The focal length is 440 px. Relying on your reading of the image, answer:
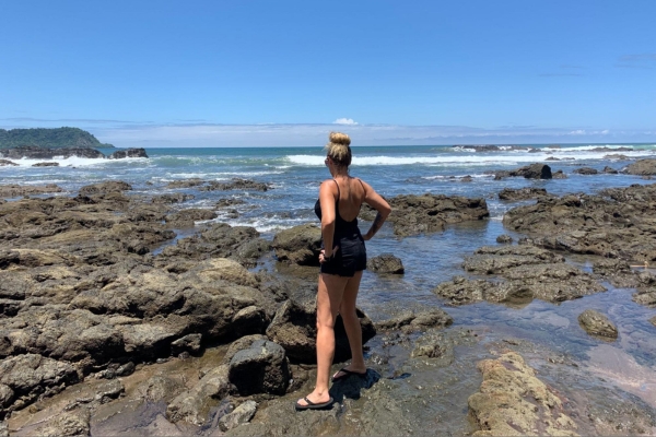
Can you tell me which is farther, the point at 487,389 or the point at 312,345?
the point at 312,345

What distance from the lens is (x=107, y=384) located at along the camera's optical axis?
4766 mm

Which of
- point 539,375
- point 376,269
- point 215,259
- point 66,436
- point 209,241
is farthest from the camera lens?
point 209,241

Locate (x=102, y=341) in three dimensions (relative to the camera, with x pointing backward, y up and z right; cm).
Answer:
(-508, -143, -262)

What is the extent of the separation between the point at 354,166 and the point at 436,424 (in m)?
50.5

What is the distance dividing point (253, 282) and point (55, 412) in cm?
374

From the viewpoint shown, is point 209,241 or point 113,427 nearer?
point 113,427

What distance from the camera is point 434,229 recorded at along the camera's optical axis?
50.4 ft

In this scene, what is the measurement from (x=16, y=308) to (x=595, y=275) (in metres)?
10.2

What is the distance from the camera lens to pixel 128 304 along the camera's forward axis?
5703 millimetres

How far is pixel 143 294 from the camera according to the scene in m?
5.75

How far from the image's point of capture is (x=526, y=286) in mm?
8031

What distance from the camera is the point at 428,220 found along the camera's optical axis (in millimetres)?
16328

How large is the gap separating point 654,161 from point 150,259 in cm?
4466

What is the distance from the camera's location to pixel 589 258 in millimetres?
10922

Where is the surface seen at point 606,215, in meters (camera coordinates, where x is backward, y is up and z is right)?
(-15.82, 0.10, 10.05)

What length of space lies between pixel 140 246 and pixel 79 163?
213 ft

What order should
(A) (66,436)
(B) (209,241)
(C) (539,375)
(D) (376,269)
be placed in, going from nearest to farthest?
(A) (66,436) < (C) (539,375) < (D) (376,269) < (B) (209,241)

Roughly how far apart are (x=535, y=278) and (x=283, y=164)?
52.3 m

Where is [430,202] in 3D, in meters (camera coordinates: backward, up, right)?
(-18.69, 0.68, 4.36)

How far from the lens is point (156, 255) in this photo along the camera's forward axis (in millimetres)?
11219

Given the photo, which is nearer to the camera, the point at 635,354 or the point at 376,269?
the point at 635,354

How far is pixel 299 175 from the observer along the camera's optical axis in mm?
42781
